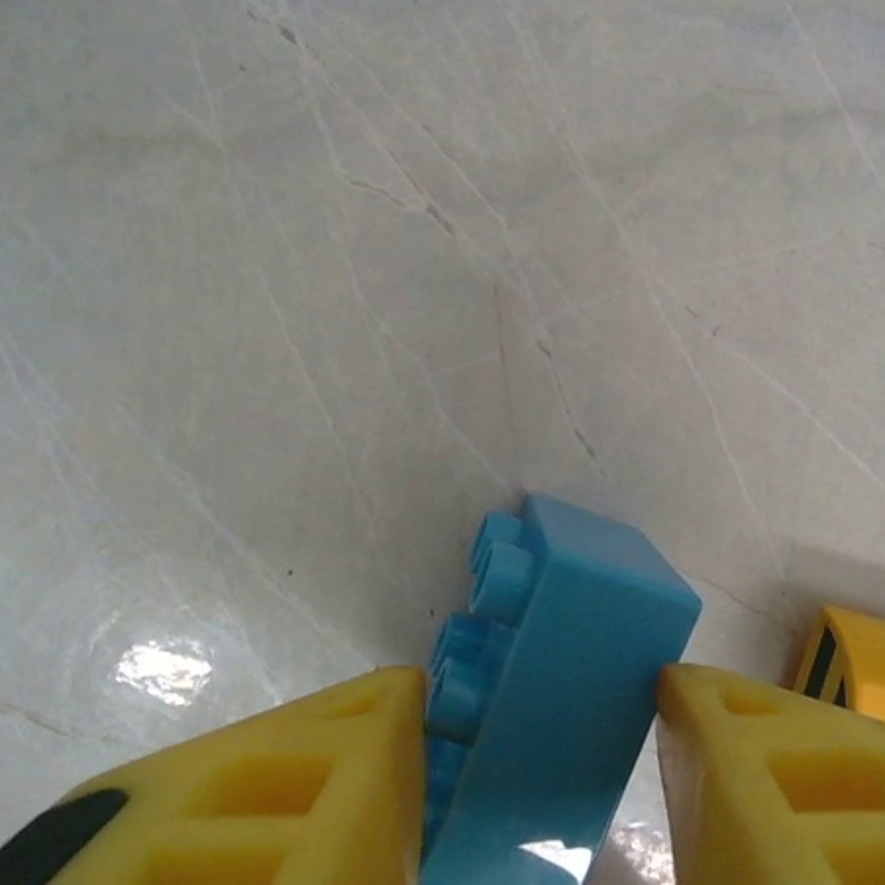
Say how the jaws should travel, in their own frame, to arrive at the blue lego seen at 573,624. Report lengths in m. Roughly is fine.
0.00 meters right, 0.01 meters up and 0.00 meters forward
